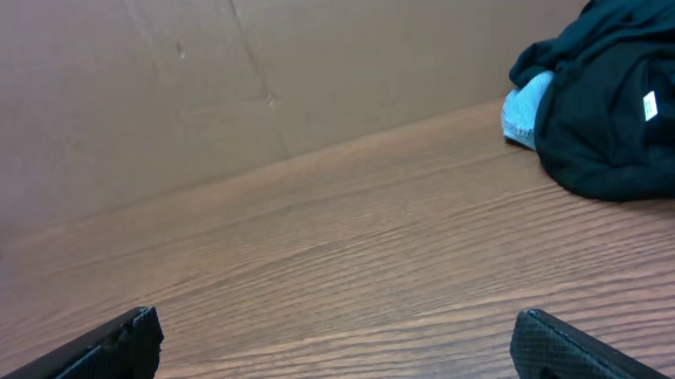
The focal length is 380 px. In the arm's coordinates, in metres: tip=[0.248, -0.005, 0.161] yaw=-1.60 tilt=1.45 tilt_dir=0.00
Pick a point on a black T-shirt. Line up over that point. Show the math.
Black T-shirt: pixel (620, 121)
Going straight down, the gripper lands: below the image
Offset right in the image: about 0.230 m
Offset up in the image: about 0.255 m
Image right, in the arm's axes = (cos(yaw), sin(yaw)) = (cos(-1.60), sin(-1.60)) = (-0.029, -1.000)
Image up, in the arm's axes = (-sin(yaw), cos(yaw)) = (1.000, -0.029)
Move = offset right * image right + offset up * image up = 0.230 * (-0.029, -1.000) + 0.255 * (1.000, -0.029) = (0.248, -0.237) m
New position = tip + move = (0.248, -0.005) + (0.248, -0.237) = (0.496, -0.242) m
Length of the move = sqrt(0.248^2 + (-0.237)^2) = 0.343 m
Lined up before the move (within 0.02 m)? 0.343 >= 0.02, so no
